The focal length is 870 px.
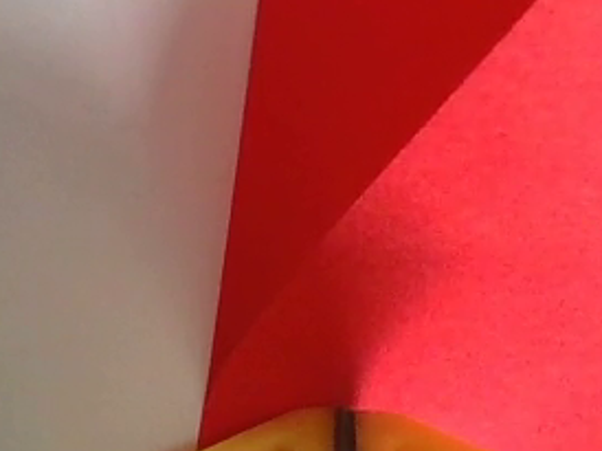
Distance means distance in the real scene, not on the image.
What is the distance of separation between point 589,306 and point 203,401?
47 mm

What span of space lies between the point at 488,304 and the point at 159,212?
40mm

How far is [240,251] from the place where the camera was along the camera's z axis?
0.083 m

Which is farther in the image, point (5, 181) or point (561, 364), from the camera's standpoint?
point (561, 364)

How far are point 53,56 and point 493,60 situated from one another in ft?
0.142

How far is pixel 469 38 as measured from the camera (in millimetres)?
87

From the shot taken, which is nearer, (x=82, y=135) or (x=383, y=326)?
(x=82, y=135)

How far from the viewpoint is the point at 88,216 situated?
0.237 ft

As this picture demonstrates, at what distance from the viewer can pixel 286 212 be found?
84mm

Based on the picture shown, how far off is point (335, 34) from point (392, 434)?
3.9 centimetres

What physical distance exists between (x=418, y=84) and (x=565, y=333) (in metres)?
0.037

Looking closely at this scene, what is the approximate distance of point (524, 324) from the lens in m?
0.100

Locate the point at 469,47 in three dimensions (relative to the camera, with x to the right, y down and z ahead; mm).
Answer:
(17, -18, 87)

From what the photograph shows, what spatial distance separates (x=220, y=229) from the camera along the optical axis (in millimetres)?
81

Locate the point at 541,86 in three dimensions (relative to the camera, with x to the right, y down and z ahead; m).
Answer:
(0.025, -0.014, 0.088)

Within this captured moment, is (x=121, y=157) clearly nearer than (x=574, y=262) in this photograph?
Yes

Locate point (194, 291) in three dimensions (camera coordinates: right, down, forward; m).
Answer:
(-0.010, 0.006, 0.081)

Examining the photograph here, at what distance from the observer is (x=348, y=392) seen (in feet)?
0.307

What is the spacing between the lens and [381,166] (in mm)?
86

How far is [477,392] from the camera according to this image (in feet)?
0.333
